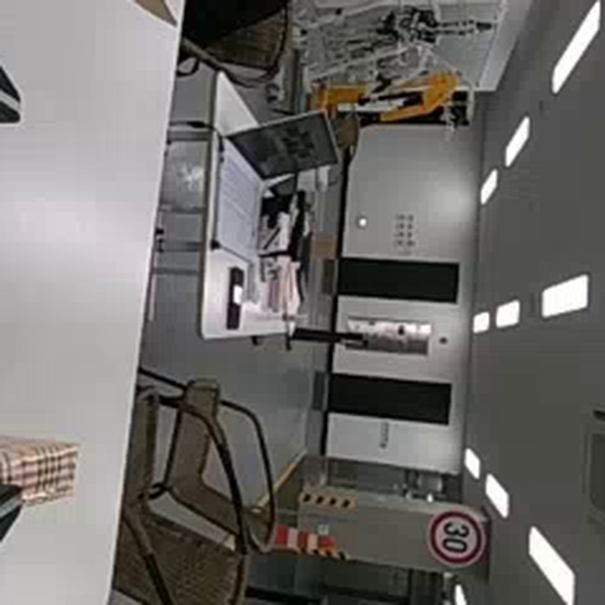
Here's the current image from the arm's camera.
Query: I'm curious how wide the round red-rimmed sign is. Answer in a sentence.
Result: It's about 1.5 feet across.
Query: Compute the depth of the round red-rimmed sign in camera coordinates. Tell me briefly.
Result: Somewhere near 14.7 feet.
